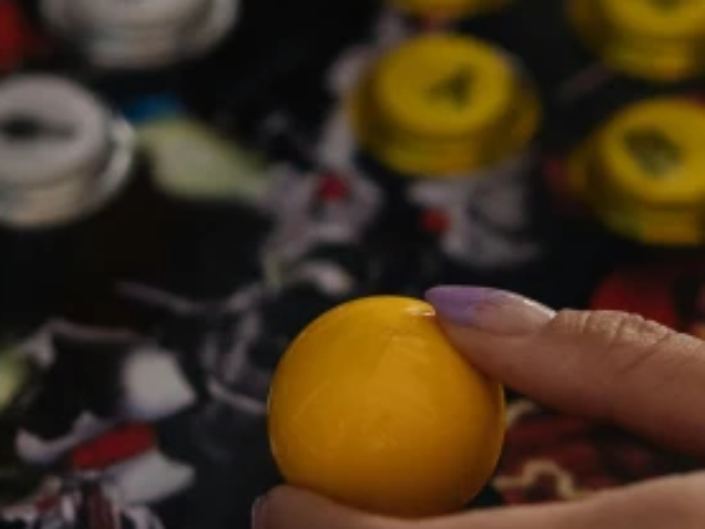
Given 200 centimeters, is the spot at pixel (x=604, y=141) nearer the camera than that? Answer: Yes
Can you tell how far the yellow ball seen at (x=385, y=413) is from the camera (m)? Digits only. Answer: 0.538
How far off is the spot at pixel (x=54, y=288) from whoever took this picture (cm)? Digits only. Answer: 60.3
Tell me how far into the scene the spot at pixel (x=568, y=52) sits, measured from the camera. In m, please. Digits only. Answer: 0.658
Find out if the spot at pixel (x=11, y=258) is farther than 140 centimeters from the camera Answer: No
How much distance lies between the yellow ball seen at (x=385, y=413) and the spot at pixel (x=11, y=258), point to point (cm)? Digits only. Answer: 9.8
